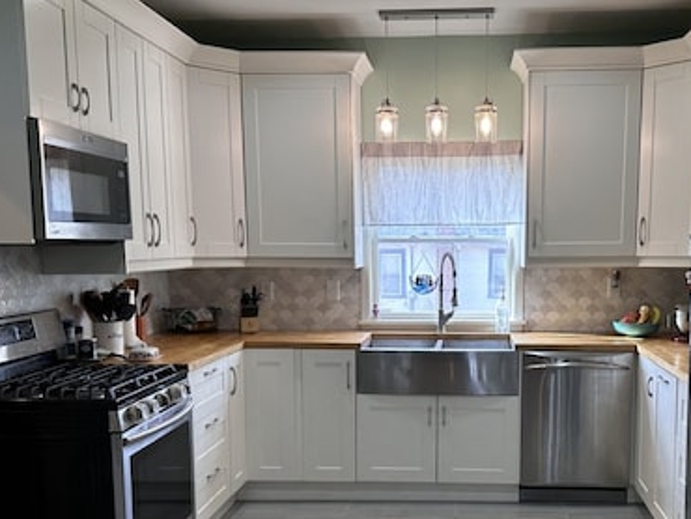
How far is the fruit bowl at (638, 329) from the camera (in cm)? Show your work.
Edges: (612, 325), (658, 329)
Actual size ≈ 26.4 cm
Size in the image = √((658 − 612)² + (329 − 325)²) = 46 px
Focal length ≈ 780 px
Distance from the camera = focal length × actual size / size in the image = 780 × 26.4 / 46 = 447.7 cm
